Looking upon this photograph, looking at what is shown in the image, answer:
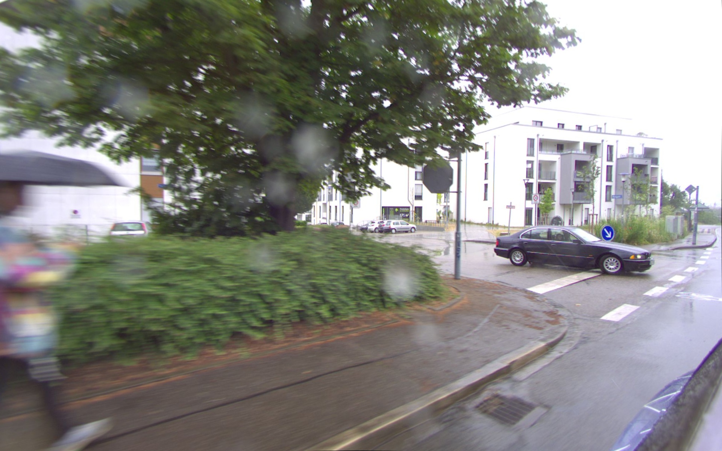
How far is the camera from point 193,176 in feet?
22.9

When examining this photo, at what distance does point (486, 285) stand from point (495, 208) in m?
47.5

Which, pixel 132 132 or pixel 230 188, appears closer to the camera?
pixel 230 188

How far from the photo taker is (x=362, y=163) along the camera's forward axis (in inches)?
357

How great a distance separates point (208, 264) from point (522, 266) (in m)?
11.4

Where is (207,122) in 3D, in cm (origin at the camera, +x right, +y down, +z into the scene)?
(-218, -139, 549)

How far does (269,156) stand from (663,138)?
73.1 meters

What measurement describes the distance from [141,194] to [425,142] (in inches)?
247

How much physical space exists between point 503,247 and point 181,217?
1078 centimetres

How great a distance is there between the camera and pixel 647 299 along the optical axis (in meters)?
7.43

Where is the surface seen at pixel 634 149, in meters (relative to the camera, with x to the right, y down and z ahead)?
(42.86, -10.70, 57.42)

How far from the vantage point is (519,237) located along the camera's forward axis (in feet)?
43.6

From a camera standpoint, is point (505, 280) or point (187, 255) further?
point (505, 280)

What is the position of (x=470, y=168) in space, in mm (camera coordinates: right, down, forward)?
(17829, -7934, 58228)

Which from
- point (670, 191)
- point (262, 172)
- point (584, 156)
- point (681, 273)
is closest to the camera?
point (262, 172)

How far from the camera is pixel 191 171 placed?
7.16m

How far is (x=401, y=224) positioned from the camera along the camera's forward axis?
41.3m

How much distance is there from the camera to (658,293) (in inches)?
320

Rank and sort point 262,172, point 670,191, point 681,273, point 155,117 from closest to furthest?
point 155,117, point 262,172, point 681,273, point 670,191

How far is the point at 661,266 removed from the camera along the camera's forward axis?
12732 millimetres

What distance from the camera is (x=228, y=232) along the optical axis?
8.58 meters

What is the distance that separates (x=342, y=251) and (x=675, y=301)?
668 centimetres

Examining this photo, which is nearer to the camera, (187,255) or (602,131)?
(187,255)
